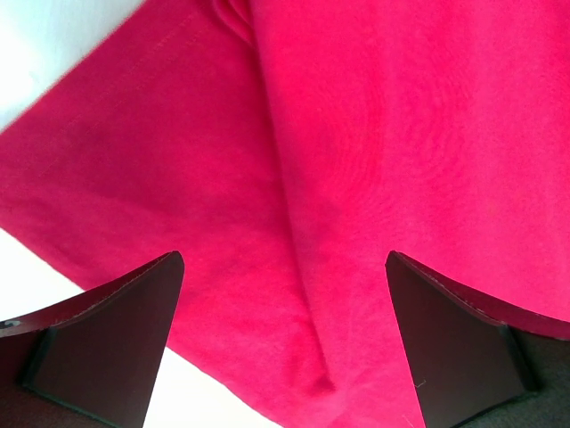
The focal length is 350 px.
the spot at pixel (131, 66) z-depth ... 14 cm
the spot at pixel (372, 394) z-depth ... 24 cm
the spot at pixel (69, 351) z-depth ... 8 cm
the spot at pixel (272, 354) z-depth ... 20 cm
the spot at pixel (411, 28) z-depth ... 15 cm
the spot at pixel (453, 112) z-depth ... 17 cm
